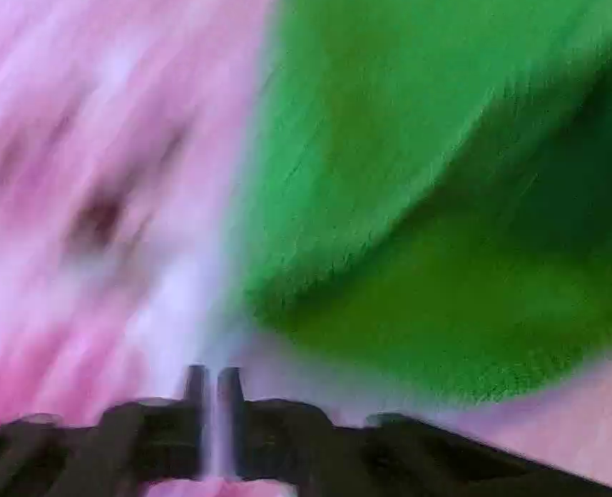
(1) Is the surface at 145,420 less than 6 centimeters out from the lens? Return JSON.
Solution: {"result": false}
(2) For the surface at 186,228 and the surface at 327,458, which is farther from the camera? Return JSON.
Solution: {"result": "surface at 186,228"}
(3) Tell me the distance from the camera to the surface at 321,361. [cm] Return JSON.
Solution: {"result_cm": 22.6}
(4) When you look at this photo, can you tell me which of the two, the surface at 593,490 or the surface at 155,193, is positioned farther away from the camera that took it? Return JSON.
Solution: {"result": "surface at 155,193"}
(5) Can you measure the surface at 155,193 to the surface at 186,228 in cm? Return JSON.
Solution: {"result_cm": 2.7}
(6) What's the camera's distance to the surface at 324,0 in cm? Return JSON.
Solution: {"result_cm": 33.4}
